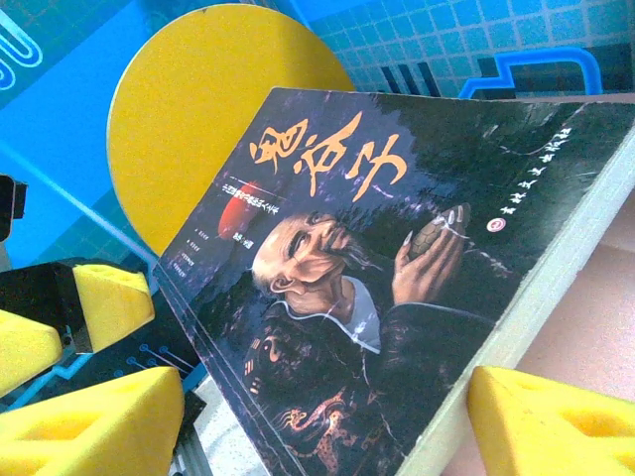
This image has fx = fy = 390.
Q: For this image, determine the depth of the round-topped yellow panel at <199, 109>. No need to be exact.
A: 254 millimetres
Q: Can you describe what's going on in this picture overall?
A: A worn book with a dark illustrated cover lies at an angle in front of a rounded yellow shape. Yellow gripper pads on black mounts come in from the left and bottom edges. Behind everything is a bright blue surface with grid and circuit-like patterns.
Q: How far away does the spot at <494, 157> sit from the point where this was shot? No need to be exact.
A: 122 millimetres
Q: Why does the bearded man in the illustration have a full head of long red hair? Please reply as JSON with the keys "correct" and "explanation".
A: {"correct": false, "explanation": "The man doesn't have a full head of red hair; the top of his head is bald."}
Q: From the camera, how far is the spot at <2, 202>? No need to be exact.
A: 222 millimetres
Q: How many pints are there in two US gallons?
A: There are 16 US pints in two US gallons.
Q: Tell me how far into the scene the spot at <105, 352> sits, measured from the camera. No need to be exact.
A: 794 millimetres
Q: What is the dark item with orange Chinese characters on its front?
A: A paperback book
